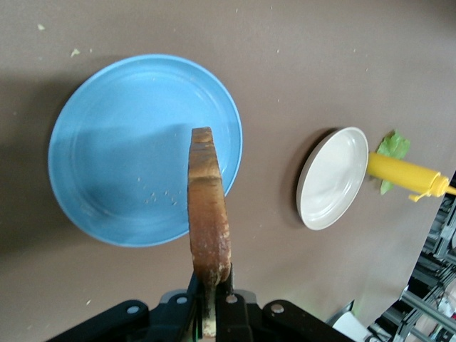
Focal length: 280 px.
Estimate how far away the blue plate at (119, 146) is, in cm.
27.3
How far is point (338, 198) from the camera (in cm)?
56.7
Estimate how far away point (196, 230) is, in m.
0.116
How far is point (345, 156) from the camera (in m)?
0.533
